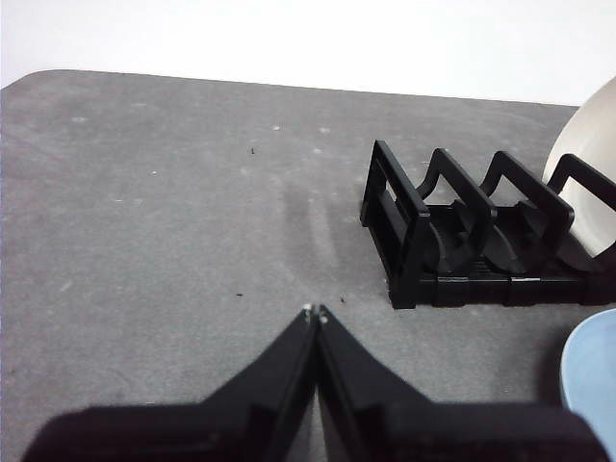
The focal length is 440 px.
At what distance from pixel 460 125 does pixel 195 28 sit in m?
0.430

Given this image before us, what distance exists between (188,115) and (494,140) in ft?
1.366

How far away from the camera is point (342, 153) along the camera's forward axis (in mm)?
521

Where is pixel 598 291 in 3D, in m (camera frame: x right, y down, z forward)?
(0.210, 0.044, 0.326)

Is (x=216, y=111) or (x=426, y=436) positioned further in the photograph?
(x=216, y=111)

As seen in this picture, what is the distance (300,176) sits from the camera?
18.19 inches

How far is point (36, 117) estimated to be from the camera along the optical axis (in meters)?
0.519

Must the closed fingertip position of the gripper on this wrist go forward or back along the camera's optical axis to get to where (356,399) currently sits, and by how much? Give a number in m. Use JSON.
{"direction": "back", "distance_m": 0.054}

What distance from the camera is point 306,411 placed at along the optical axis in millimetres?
109

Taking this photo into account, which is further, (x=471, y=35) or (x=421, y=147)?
(x=471, y=35)

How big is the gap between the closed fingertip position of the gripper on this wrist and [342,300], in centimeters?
18.0

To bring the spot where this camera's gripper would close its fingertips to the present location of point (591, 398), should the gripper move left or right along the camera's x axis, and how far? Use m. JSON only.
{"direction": "right", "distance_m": 0.159}

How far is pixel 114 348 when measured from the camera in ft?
0.838

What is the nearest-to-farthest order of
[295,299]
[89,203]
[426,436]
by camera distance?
[426,436], [295,299], [89,203]

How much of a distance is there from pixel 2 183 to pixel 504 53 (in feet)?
2.411

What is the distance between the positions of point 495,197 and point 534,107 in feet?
1.279

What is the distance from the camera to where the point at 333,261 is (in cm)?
34.6

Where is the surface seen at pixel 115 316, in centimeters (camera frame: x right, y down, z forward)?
(-12.6, 5.3, 27.6)

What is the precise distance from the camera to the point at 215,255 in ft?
1.103

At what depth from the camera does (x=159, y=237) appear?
1.144ft

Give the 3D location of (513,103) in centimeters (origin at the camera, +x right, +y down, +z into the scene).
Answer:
(34.4, -22.3, 76.4)

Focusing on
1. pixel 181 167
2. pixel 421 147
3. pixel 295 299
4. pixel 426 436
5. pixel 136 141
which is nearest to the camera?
pixel 426 436

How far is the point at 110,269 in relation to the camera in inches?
12.25

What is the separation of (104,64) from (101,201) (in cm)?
42.3

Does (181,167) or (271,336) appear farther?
(181,167)

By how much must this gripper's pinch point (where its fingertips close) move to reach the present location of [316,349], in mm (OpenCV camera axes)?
(0, 3, -22)
